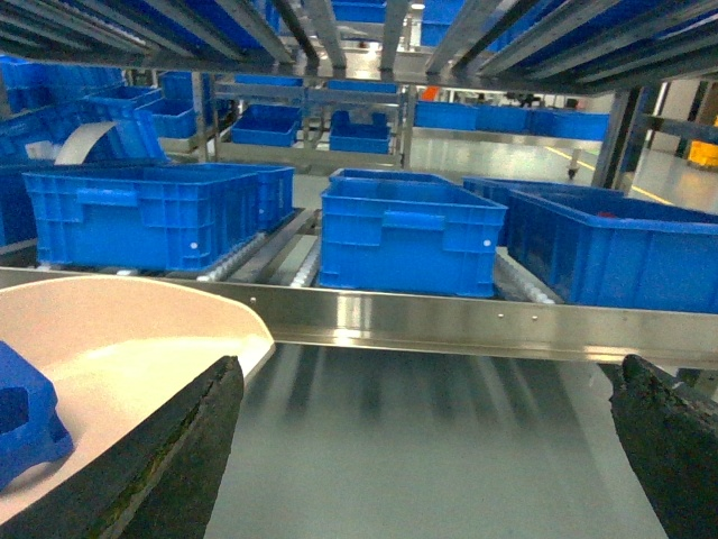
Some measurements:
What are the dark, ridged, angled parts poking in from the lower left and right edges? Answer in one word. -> Gripper
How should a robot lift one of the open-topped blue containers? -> Grip it firmly and keep it level.
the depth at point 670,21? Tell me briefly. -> Depth: 32.0 in.
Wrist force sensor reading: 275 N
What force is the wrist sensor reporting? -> The wrist sensor is reporting 275 N.
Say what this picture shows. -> A robot's view of an industrial space with blue plastic containers on metal racks or conveyors, a smooth grey surface in front, and a cream-coloured curved object at the left.
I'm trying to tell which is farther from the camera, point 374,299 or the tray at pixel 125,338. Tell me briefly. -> Point 374,299 is deeper.
